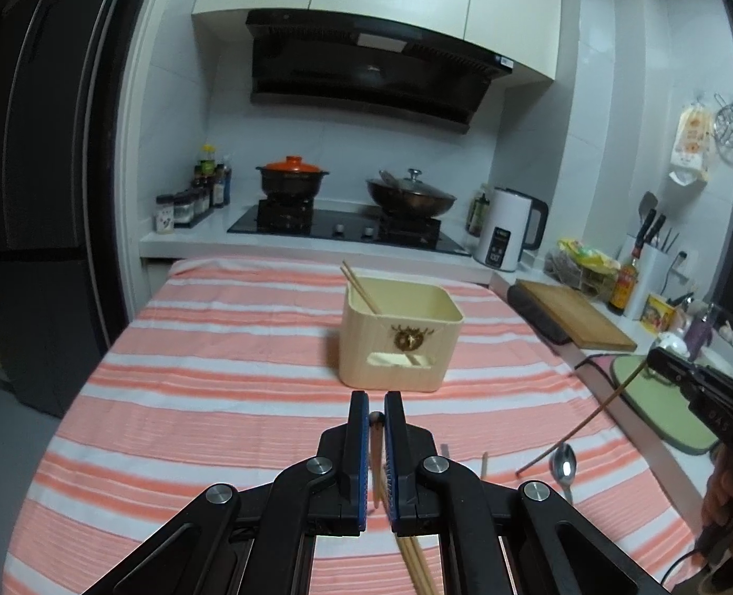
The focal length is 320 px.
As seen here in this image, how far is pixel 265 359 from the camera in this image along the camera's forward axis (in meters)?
0.486

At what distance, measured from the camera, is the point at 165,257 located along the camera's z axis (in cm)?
77.1

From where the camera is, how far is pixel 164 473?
0.267m

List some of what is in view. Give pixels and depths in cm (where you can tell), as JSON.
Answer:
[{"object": "dark-tipped chopstick", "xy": [377, 460]}, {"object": "metal spoon", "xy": [564, 468], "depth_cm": 33.2}, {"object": "cream utensil holder", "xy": [400, 333], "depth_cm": 42.3}]

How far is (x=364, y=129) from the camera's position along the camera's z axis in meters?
1.241

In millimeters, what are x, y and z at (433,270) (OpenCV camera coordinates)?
(188, -77, 901)

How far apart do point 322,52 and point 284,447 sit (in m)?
1.198

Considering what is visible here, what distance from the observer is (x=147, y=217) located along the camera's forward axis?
30.33 inches

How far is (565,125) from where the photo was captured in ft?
2.787

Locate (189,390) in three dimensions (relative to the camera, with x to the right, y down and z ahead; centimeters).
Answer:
(-24.8, 12.6, 39.0)

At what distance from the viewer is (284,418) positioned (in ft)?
1.265

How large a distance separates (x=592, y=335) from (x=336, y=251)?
65.6 centimetres

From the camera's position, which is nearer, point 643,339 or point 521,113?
point 643,339

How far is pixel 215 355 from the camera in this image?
471mm

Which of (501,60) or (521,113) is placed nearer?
(501,60)

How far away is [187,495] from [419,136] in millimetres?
1431

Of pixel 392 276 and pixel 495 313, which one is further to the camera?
pixel 392 276

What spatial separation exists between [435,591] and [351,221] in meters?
1.122
